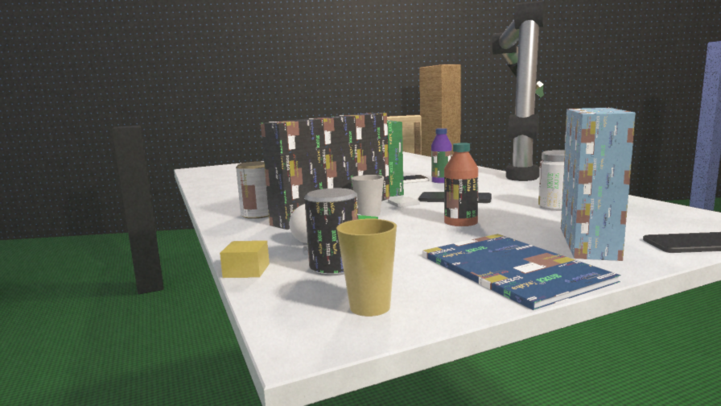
(1) What's nearer the camera in this picture, the tile @ 403,201 or the bottle @ 440,155?
Solution: The tile
(2) dist the tile @ 403,201 to the bottle @ 440,155? (in mm)
Solution: ~273mm
(3) For this image, determine the depth of pixel 406,157. (in mm)
Solution: ~1808mm
(4) Camera-to-pixel 271,287 range? (in mm)
Solution: ~632mm
(5) the depth at pixel 531,289? (in mm)
Solution: ~567mm
(6) depth of pixel 601,217
(in mm)
Solution: ~664mm
